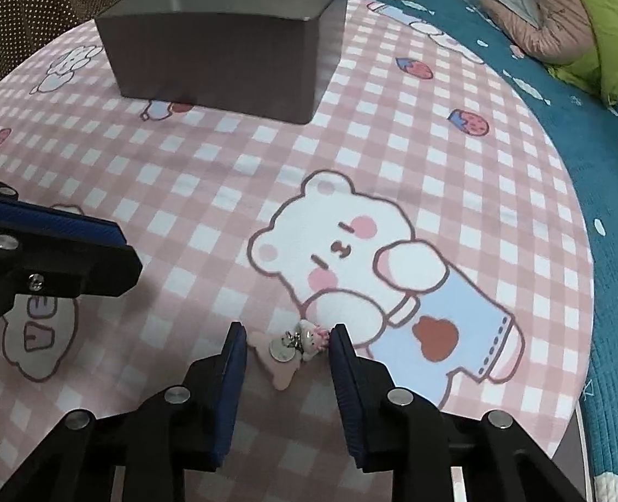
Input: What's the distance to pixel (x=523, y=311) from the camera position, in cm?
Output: 14.0 cm
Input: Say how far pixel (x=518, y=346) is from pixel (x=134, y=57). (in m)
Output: 0.263 m
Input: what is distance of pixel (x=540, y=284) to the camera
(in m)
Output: 0.147 m
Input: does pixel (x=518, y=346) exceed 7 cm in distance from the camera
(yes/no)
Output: Yes
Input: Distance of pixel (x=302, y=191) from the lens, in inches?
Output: 6.4 in
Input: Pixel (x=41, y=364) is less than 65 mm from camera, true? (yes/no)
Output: No
